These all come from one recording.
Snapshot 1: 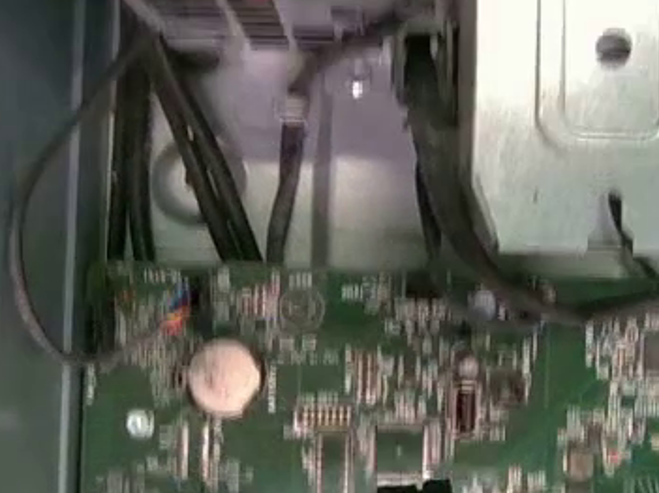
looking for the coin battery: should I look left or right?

left

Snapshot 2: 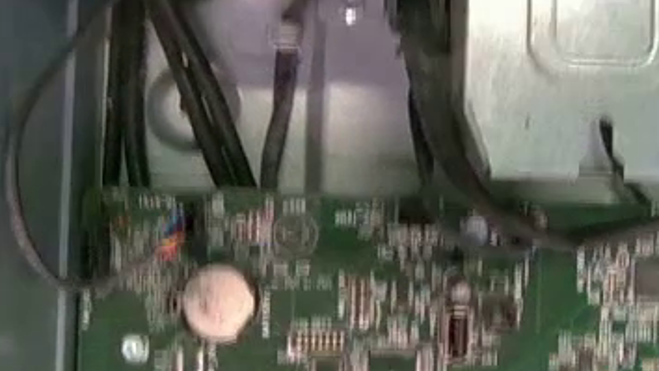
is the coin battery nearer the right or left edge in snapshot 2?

left

